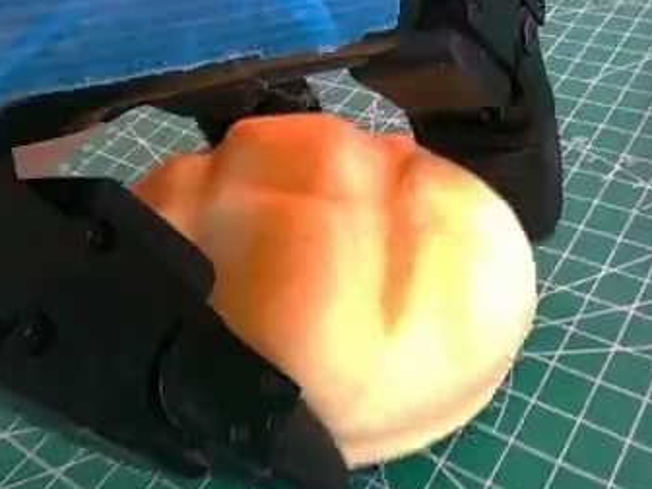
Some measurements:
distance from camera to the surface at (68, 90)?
63 millimeters
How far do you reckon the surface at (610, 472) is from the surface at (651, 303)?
40 millimeters
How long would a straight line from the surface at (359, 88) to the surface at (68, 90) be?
183 millimeters
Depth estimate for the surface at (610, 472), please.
136 millimeters
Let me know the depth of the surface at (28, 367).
78 millimeters
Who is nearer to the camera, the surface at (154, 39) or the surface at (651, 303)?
the surface at (154, 39)
